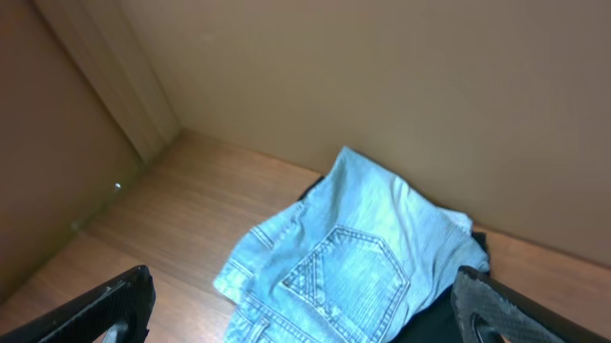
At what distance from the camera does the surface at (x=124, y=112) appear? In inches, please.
About 22.8 in.
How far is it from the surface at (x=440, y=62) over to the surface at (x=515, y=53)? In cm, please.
About 6.4 cm.
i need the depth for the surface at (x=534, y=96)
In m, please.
About 0.294 m.
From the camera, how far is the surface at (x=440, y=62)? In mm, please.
About 313 mm.
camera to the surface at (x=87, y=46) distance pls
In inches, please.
About 19.2 in.
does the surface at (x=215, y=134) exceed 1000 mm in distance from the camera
No.
